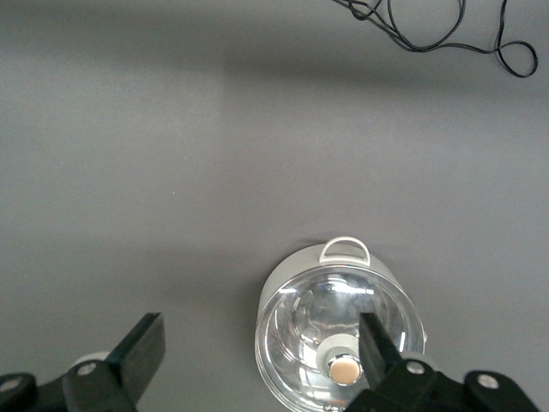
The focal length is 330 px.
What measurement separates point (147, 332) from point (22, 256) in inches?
24.87

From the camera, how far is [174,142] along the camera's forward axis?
0.57m

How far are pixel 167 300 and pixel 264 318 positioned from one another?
228 mm

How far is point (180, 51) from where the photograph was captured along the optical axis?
556mm

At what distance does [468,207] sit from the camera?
572mm

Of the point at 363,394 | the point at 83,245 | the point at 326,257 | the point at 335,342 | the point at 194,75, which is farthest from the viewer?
the point at 83,245

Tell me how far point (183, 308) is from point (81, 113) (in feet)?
1.28

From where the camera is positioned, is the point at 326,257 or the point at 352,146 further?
the point at 352,146

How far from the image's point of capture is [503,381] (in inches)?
3.76

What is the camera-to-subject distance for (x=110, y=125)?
574mm

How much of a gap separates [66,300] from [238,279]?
32.8cm

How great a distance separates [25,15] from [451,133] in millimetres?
746

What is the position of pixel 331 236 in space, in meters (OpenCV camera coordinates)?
(0.096, 0.051, 0.586)

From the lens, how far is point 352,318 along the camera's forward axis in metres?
0.58

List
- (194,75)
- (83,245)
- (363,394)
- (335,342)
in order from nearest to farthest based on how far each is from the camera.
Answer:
(363,394)
(335,342)
(194,75)
(83,245)

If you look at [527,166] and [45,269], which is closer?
[527,166]

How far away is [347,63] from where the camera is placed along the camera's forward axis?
1.805 ft

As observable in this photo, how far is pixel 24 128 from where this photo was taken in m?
0.58

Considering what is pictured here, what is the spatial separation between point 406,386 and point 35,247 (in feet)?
2.30

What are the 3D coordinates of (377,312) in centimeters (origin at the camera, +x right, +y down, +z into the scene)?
(16.6, 17.4, 55.1)

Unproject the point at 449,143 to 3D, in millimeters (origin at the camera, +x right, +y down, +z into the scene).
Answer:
(294, -108, 560)

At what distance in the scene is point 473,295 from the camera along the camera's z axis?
59.0 centimetres

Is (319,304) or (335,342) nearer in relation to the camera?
(335,342)
